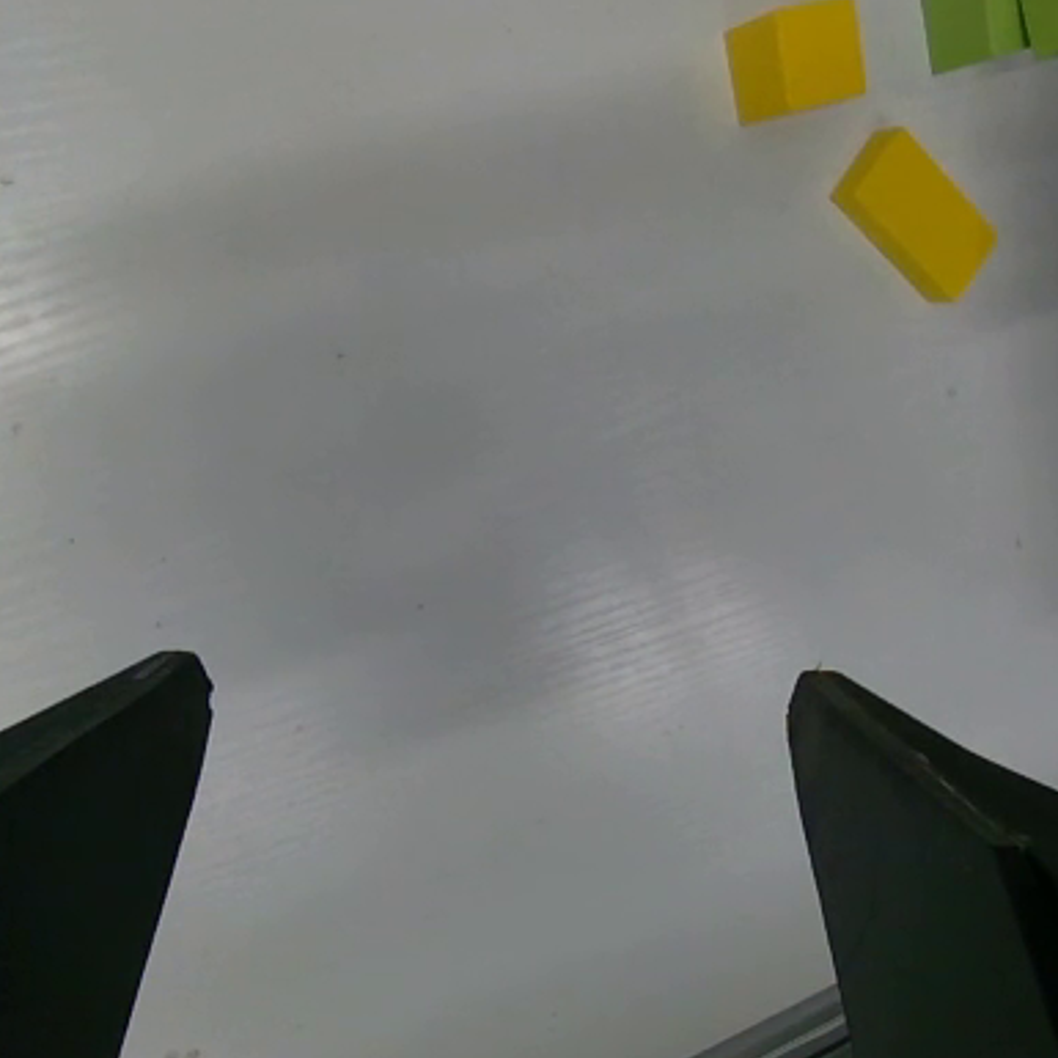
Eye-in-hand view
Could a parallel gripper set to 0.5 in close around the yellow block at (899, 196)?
no
